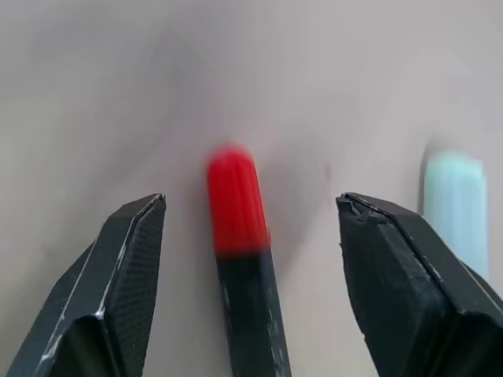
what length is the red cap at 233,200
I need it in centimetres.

3.8cm

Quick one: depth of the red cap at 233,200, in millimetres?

113mm

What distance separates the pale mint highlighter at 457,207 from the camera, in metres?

0.156m

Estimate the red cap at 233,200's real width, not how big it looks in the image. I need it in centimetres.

1.8cm

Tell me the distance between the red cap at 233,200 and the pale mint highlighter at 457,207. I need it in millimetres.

112mm

